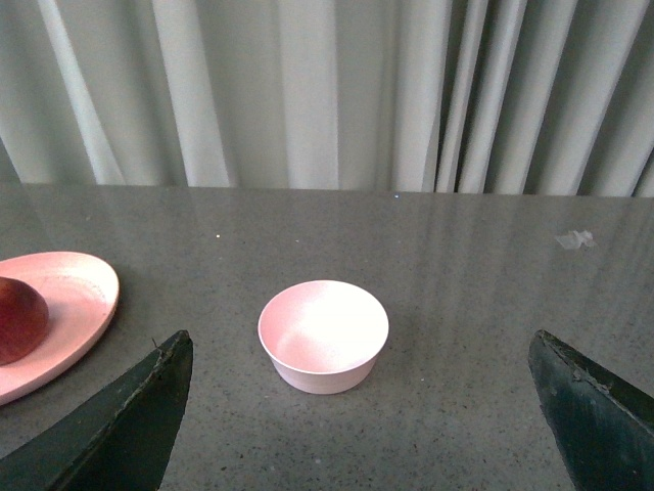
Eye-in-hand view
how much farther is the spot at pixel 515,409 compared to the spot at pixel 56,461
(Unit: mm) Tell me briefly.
My estimate is 275 mm.
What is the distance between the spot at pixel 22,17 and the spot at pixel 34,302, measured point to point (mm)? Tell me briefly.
Just about 502 mm.
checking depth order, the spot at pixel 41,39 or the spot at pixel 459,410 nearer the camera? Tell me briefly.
The closer one is the spot at pixel 459,410.
